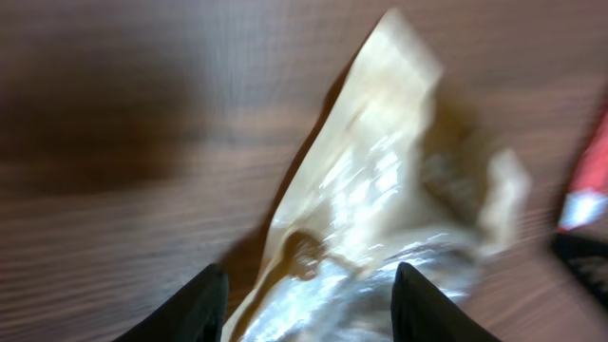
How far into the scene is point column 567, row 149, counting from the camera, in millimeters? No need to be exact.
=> 195
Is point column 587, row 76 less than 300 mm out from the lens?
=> yes
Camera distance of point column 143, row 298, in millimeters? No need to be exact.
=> 122
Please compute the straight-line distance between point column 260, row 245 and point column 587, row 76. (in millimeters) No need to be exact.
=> 215
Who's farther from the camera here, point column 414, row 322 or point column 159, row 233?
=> point column 159, row 233
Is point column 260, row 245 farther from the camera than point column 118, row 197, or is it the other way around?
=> point column 260, row 245
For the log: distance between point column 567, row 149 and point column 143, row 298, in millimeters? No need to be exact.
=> 251
